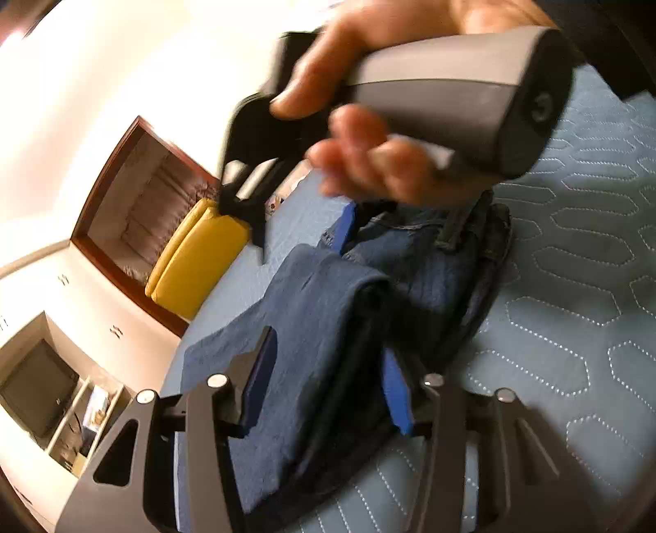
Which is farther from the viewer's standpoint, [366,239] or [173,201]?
[173,201]

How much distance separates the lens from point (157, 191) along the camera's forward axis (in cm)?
311.2

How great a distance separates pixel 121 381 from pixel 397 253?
231.9 cm

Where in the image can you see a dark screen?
[36,385]

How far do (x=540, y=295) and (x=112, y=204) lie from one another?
4.47 meters

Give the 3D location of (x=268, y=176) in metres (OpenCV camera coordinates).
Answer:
(-0.032, -0.054, 0.133)

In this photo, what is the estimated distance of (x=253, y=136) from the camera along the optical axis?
0.381ft

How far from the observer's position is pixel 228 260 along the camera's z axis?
1.70 metres

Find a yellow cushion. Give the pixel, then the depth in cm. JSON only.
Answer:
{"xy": [196, 262], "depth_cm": 159.1}

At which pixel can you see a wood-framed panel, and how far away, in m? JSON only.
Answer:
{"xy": [144, 197], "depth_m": 3.081}

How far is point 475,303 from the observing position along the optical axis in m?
0.12

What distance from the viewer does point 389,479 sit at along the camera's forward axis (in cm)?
9.1

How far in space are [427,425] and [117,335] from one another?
265.4 cm

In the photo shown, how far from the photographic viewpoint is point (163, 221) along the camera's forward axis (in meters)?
3.33

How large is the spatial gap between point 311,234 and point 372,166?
0.44 meters

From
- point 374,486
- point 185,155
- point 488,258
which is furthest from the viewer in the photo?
point 185,155

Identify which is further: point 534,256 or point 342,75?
point 534,256

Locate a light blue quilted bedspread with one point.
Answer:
(573,287)

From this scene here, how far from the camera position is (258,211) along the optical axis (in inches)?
5.64

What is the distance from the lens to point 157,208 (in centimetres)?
322.3

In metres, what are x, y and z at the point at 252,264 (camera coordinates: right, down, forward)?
(-0.261, -0.027, 0.887)
